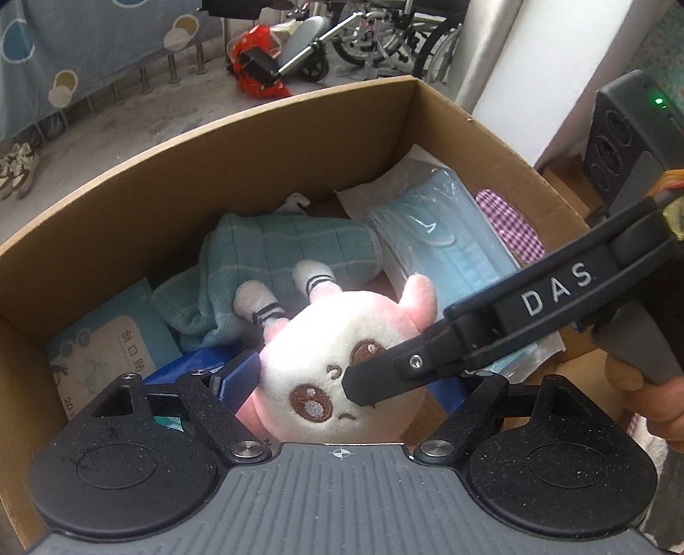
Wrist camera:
Input: I want the depth gap: how far behind the spot at (367, 502) is the spot at (356, 75) (mm)? Format: JSON
Output: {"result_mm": 1191}
Input: Where in the image do you see a cardboard box, and how far from the camera (in mm)? Format: JSON
Output: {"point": [299, 141], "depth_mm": 196}
Input: How far back from the spot at (266, 317) is the bare concrete floor seen at (128, 124) along the optical axis (mm)? Format: JSON
Output: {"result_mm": 765}
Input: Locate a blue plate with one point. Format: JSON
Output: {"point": null}
